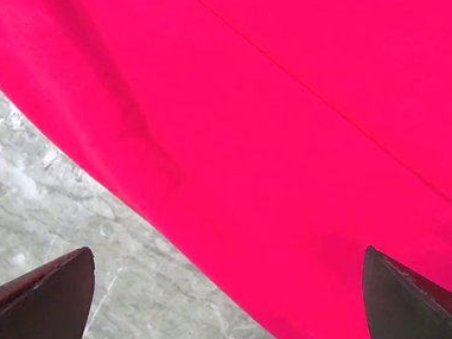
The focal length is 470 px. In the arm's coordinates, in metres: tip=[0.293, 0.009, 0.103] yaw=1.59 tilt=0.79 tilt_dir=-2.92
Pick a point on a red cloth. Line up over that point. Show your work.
Red cloth: at (299, 94)
Where the gripper would land: (270, 222)
Error right in the picture ≈ 0.014 m
Error up in the picture ≈ 0.063 m
Picture right, in the arm's axes = (cos(yaw), sin(yaw)) = (cos(1.59), sin(1.59)) = (-0.019, 1.000)
Picture up, in the arm's axes = (-sin(yaw), cos(yaw)) = (-1.000, -0.019)
Move = error right · picture right + error up · picture up = 0.014 · (-0.019, 1.000) + 0.063 · (-1.000, -0.019) = (-0.063, 0.013) m
Goal = tip + move = (0.293, 0.009) + (-0.063, 0.013) = (0.230, 0.022) m
Distance to move = √((-0.063)² + 0.013²) = 0.064 m
Lined up already (within 0.02 m)? 0.064 ≥ 0.02, so no
